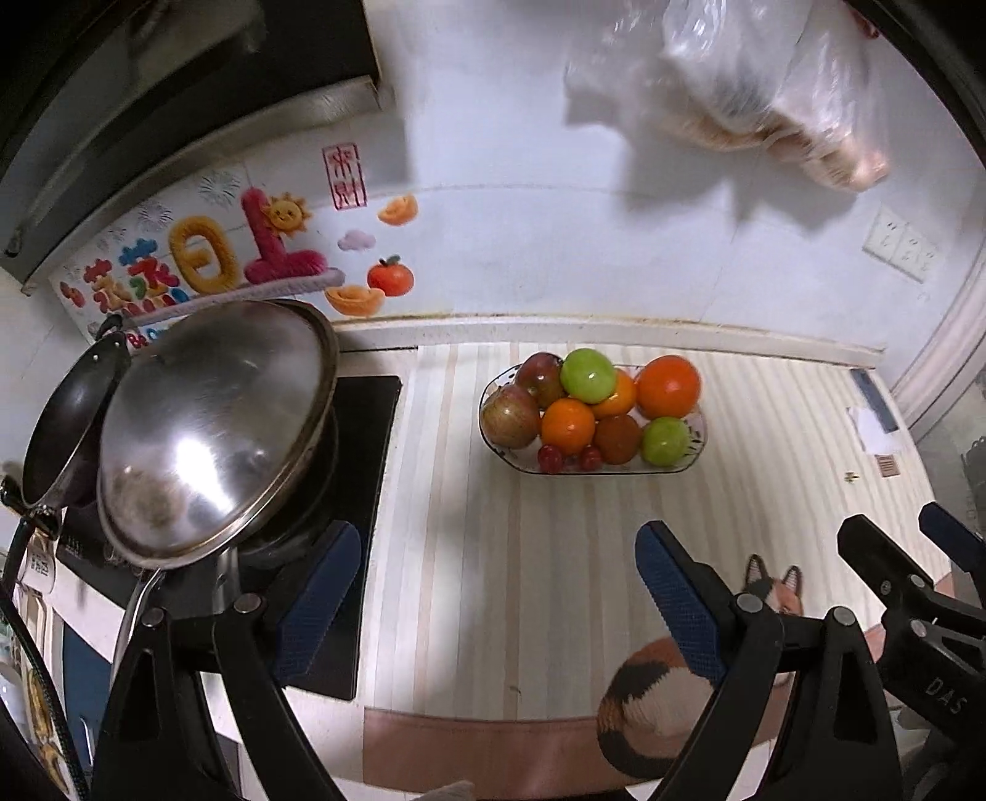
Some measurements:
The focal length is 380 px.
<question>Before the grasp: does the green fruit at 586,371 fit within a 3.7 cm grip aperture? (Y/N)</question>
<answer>N</answer>
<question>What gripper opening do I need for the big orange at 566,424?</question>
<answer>5.7 cm</answer>
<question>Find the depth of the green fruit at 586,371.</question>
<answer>37.4 cm</answer>
